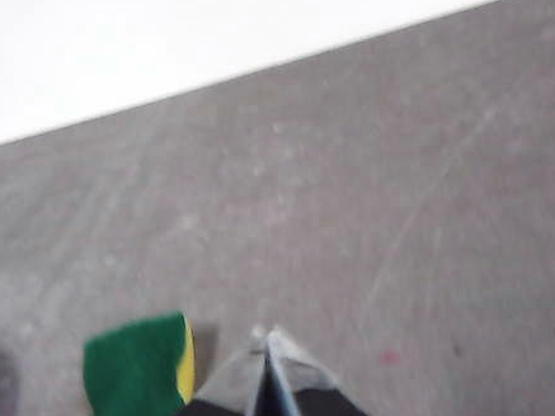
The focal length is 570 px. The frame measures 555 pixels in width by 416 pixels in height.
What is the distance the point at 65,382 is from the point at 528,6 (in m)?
0.628

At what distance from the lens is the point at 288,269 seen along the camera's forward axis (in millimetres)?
412

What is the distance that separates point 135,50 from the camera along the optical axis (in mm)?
766

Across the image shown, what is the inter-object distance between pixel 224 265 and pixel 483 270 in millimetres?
188

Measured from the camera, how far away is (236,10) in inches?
29.06

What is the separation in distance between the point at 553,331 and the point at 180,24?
0.600m

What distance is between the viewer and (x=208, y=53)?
30.28 inches

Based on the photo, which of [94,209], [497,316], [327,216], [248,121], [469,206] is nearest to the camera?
[497,316]

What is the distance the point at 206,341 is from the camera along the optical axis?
0.376 metres

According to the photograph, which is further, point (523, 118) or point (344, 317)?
point (523, 118)

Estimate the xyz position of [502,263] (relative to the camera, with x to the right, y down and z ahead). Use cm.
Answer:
(13.9, 3.4, 35.7)

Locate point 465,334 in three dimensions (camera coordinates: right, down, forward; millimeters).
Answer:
(105, 71, 320)

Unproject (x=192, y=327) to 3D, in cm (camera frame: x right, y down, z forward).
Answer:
(-5.9, 8.3, 39.2)

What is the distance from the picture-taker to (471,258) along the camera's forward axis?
36.7cm

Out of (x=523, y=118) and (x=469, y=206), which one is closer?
(x=469, y=206)

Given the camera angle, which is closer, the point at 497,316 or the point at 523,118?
the point at 497,316

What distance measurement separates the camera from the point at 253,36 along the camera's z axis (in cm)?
75.6

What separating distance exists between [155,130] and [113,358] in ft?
1.400

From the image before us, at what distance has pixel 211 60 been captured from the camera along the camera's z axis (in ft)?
2.538

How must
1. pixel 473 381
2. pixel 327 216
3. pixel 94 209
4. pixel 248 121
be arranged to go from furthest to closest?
pixel 248 121 → pixel 94 209 → pixel 327 216 → pixel 473 381

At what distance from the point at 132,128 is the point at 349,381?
0.525 meters

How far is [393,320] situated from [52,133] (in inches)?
25.23

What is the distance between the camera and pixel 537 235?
368 millimetres
